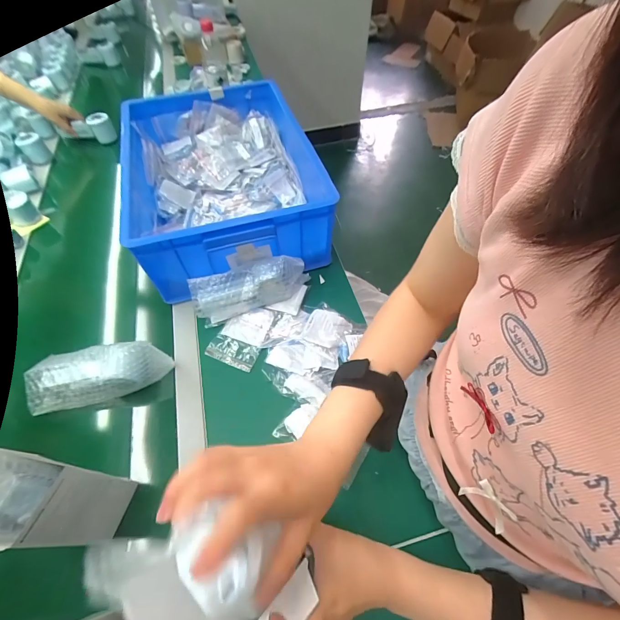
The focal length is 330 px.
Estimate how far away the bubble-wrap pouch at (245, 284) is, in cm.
57.7
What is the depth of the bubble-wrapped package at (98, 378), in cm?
49.5
